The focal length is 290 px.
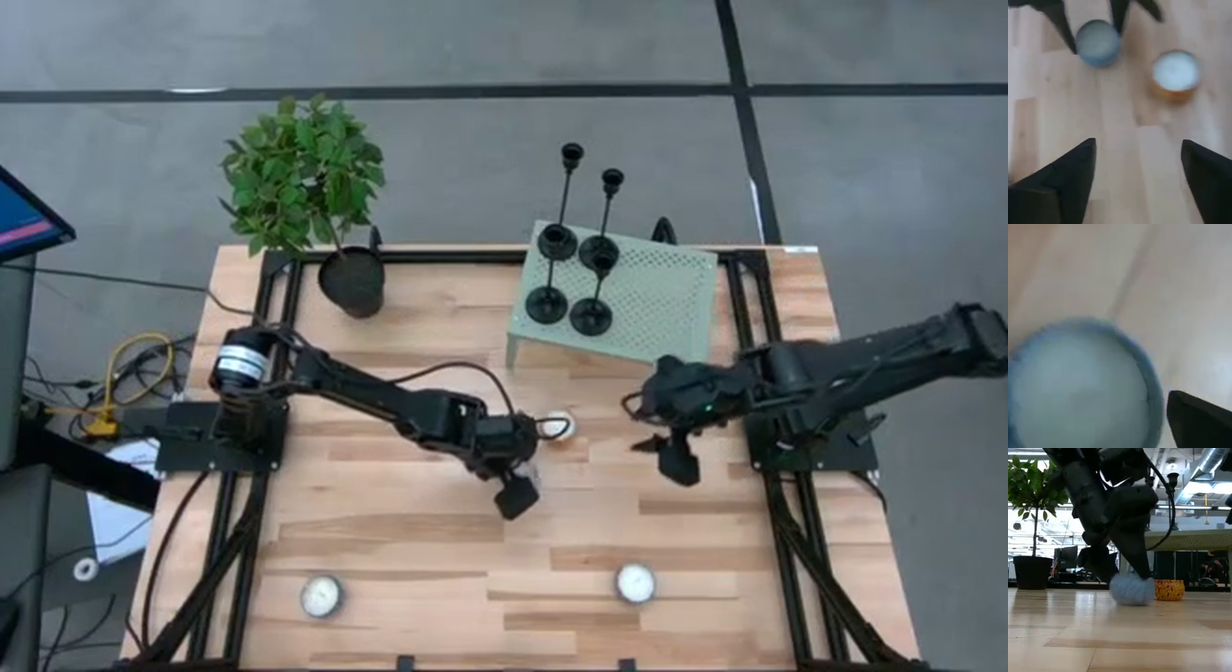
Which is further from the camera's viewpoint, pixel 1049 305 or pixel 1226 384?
pixel 1226 384

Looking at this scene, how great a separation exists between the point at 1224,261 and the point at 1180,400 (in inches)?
4.67

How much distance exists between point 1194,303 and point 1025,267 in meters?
0.097

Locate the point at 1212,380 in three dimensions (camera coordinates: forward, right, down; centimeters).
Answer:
(18.1, 5.1, 2.6)

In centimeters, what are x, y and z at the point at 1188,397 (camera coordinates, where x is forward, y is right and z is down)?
(10.6, 2.3, 2.1)

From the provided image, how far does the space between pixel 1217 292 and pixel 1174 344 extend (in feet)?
0.147

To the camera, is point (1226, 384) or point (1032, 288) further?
point (1226, 384)

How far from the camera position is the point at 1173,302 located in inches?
6.78

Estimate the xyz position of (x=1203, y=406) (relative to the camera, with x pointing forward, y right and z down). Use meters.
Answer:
(0.097, 0.025, 0.022)

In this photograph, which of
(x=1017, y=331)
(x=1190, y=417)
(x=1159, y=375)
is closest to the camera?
(x=1190, y=417)

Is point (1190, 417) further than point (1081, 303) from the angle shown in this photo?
No

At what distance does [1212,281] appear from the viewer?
7.40 inches

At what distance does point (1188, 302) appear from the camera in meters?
0.178

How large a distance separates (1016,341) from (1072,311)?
0.031m

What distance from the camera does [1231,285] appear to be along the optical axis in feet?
0.642

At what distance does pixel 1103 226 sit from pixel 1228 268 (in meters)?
0.084

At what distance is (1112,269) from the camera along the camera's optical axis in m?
0.154

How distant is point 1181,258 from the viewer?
17.8 cm

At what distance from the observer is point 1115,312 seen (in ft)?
0.500

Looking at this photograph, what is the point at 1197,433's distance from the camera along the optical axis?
9.4 centimetres

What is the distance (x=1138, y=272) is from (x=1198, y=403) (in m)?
0.085

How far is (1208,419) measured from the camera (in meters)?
0.089

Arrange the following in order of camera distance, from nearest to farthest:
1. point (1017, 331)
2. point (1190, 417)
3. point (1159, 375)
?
point (1190, 417) → point (1017, 331) → point (1159, 375)
